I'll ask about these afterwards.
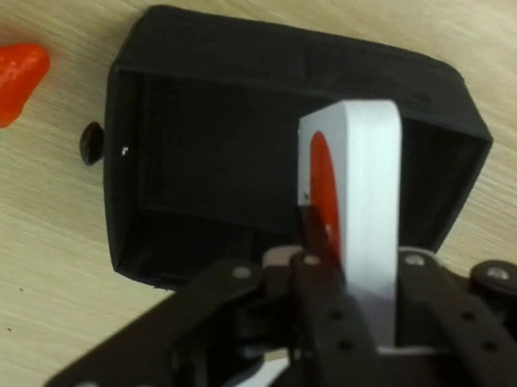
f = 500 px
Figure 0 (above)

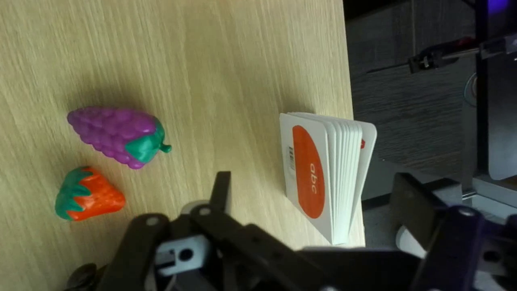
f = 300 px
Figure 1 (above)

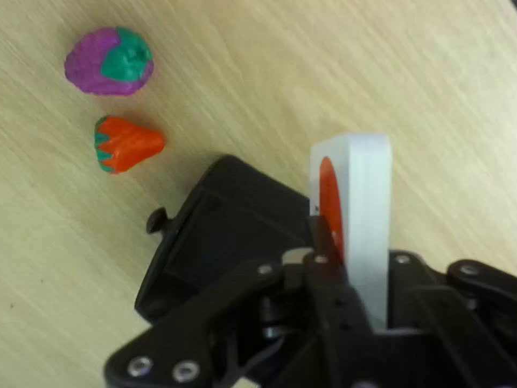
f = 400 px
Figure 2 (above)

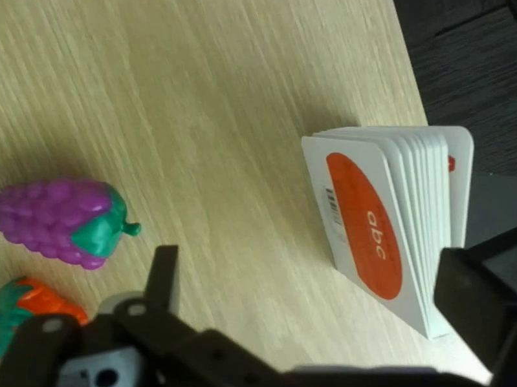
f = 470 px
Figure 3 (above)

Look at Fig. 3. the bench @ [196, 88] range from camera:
27cm.
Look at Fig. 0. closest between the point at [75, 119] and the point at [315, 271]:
The point at [315, 271].
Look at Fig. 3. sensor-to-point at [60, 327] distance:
10cm.
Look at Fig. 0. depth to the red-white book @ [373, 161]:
12cm.
